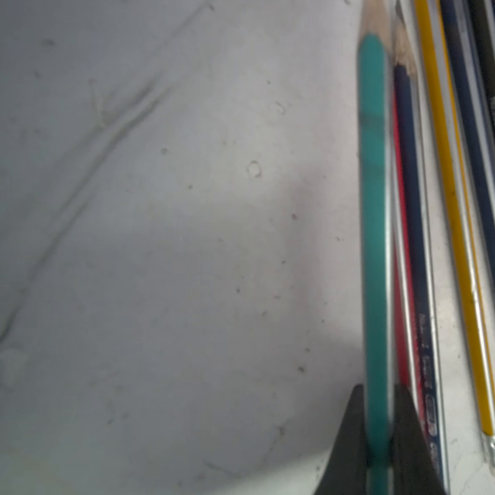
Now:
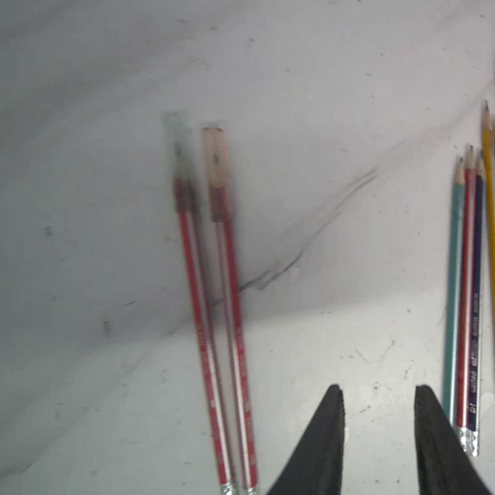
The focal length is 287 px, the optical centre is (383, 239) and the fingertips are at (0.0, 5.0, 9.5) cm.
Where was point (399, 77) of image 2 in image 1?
out of view
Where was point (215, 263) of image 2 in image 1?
out of view
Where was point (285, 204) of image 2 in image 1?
out of view
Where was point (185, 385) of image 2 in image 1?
out of view
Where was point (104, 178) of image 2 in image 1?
out of view
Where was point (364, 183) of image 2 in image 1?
[131, 124]
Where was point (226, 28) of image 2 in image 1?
out of view
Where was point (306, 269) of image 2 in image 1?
[37, 346]
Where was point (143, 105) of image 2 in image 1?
out of view
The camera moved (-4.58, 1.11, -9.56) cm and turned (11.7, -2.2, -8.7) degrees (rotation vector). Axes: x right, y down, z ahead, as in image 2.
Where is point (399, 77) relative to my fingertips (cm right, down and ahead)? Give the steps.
Match in image 1: out of view, so can't triangulate
Depth ≈ 18.1 cm
Right of the camera ≈ 1.0 cm
Down from the camera ≈ -9.6 cm
From the fingertips = (right, down, depth) - fingertips = (1.0, -9.6, 18.1) - (0.0, 5.0, 9.5) = (1.0, -14.6, 8.6) cm
Between the fingers? no
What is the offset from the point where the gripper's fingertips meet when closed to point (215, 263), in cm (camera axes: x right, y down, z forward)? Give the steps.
Match in image 1: out of view, so can't triangulate
Depth ≈ 15.7 cm
Right of the camera = (x - centre x) * depth / focal length = (215 - 383) * 15.7 / 287 = -9.2 cm
Down from the camera = (y - centre y) * depth / focal length = (263 - 239) * 15.7 / 287 = 1.3 cm
From the fingertips = (right, down, depth) - fingertips = (-9.2, 1.3, 15.7) - (0.0, 5.0, 9.5) = (-9.2, -3.7, 6.2) cm
Between the fingers? no
